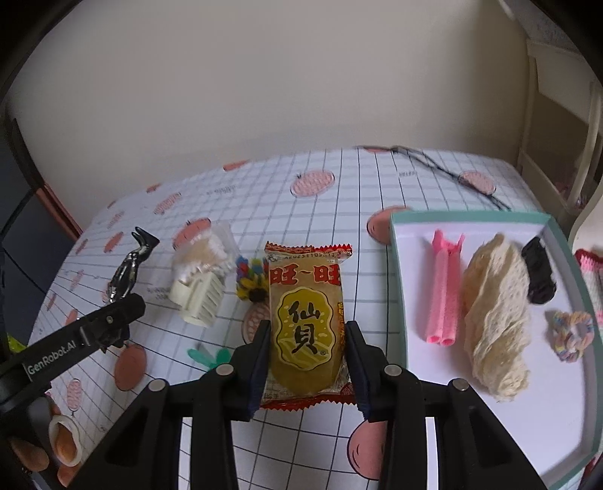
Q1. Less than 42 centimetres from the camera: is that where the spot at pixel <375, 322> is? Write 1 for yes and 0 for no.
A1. 1

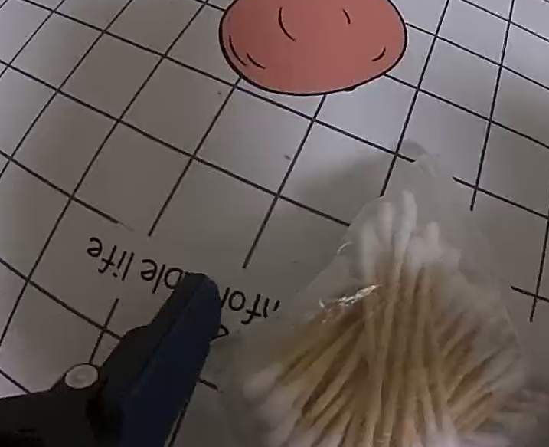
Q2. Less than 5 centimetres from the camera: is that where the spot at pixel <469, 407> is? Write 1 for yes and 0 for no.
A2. 0

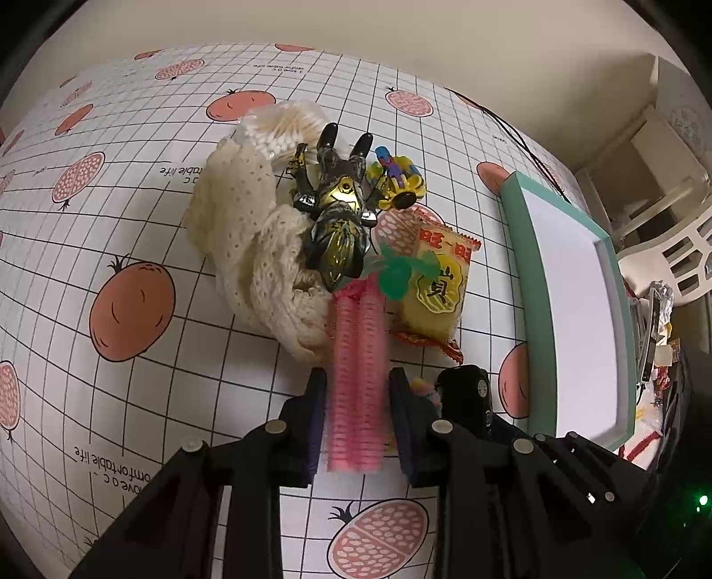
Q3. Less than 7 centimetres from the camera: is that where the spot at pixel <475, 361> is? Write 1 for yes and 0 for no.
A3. 0

